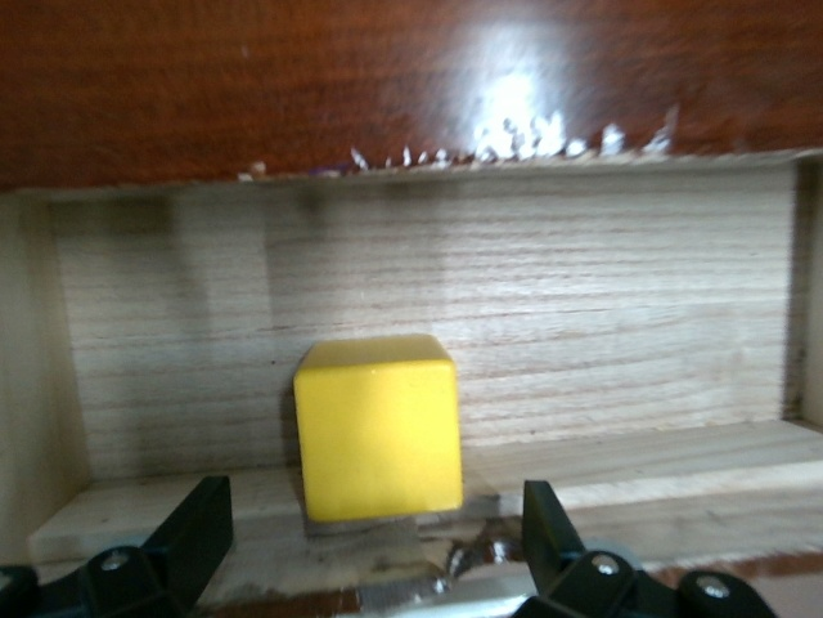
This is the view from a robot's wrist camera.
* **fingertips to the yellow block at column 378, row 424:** 2.7 cm
